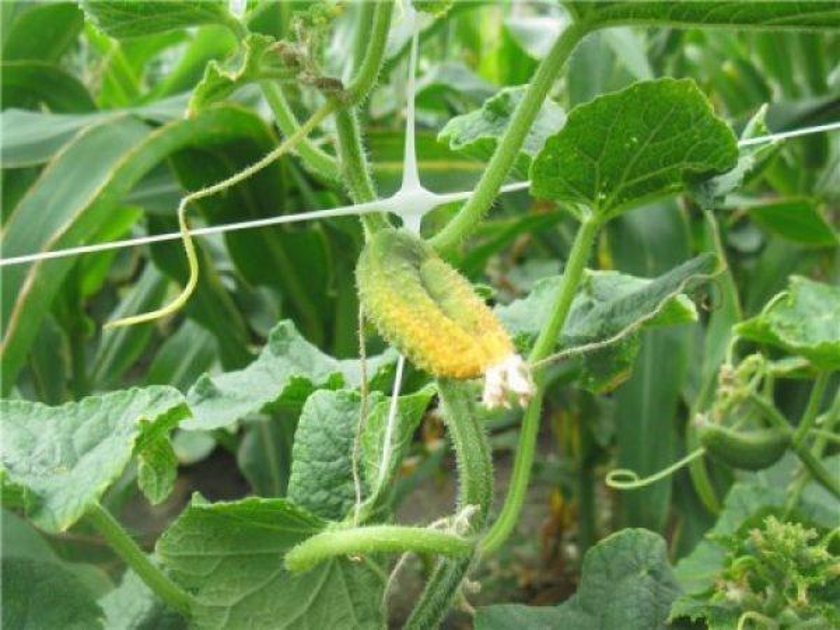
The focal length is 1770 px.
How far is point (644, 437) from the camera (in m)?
0.879
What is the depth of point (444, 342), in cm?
47.0
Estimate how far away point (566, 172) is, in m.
0.547
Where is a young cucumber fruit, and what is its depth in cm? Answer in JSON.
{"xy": [427, 307], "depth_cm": 47.9}
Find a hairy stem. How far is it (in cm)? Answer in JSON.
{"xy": [535, 401], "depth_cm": 58.9}
